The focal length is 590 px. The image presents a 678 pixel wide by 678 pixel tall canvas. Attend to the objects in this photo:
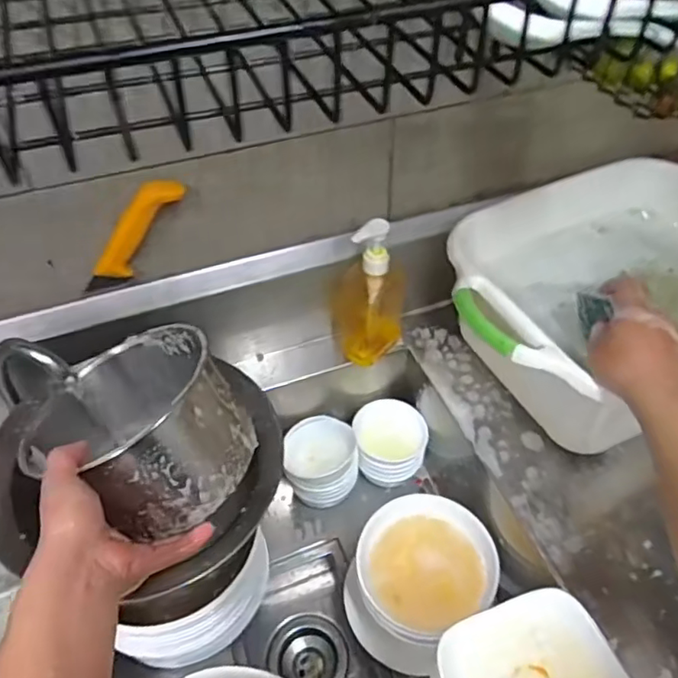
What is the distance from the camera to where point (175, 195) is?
63.6cm

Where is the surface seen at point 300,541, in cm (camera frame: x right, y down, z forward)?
(-5.8, 30.6, 89.4)

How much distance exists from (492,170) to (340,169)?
0.225 metres

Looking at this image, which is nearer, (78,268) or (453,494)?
(78,268)

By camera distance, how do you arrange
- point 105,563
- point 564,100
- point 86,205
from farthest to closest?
1. point 564,100
2. point 86,205
3. point 105,563

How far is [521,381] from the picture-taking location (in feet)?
2.500

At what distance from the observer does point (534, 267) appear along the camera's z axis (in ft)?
2.715

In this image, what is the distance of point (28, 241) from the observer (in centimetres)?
64.6

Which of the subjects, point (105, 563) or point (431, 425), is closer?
point (105, 563)

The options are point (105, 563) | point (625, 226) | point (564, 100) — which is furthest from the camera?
point (625, 226)

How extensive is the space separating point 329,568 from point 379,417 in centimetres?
25.6

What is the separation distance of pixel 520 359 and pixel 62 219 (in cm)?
50.8

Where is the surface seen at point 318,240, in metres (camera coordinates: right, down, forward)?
(-0.026, -0.128, 0.767)

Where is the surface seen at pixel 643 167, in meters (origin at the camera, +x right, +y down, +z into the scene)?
(0.416, -0.234, 0.808)

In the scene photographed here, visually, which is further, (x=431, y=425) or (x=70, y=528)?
(x=431, y=425)

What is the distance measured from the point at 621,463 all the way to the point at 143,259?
0.631 m

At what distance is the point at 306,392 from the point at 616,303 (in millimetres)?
458

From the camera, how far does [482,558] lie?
0.754 meters

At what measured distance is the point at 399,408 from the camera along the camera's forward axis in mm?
898

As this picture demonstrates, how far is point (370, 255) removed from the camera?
0.732 metres

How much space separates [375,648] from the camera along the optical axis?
0.768 meters

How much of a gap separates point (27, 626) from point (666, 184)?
87.3 centimetres

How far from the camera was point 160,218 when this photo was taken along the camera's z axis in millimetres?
665
